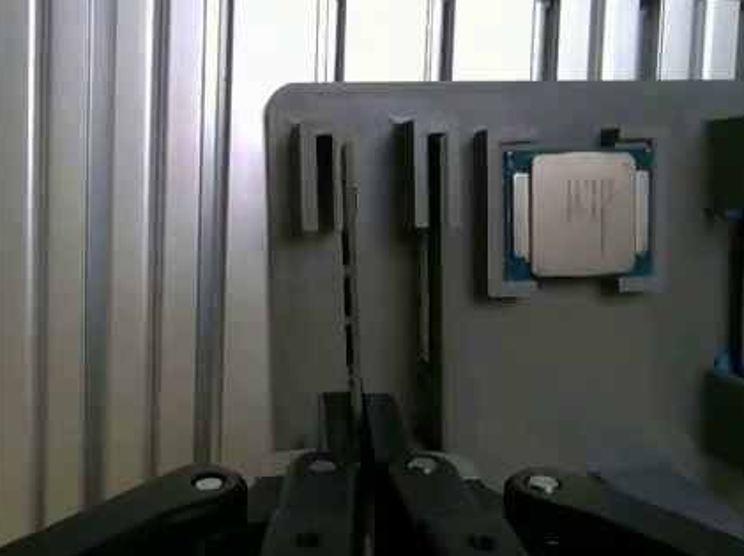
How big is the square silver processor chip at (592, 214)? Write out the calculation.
Actual size ≈ 4.8 cm
Opposite edges: (515, 214), (647, 214)
Size in the image = 647 - 515 = 132 px
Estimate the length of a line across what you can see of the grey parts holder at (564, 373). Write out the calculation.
Actual size ≈ 17.4 cm
Opposite edges: (270, 285), (733, 282)
Size in the image = √((733 - 270)² + (285 - 282)²) = 463 px
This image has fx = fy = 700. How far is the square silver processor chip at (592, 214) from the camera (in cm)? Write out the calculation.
Distance = focal length · actual size / size in the image = 700 · 4.8 / 132 = 25.5 cm
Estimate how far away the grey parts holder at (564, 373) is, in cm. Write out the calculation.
Distance = focal length · actual size / size in the image = 700 · 17.4 / 463 = 26.3 cm
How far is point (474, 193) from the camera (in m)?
0.246
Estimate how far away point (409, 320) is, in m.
0.249
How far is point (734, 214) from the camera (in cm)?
25.4
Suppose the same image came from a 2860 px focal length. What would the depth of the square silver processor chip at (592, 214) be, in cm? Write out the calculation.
Distance = focal length · actual size / size in the image = 2860 · 4.8 / 132 = 104.0 cm
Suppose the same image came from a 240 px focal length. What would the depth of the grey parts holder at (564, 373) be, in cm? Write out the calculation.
Distance = focal length · actual size / size in the image = 240 · 17.4 / 463 = 9.0 cm
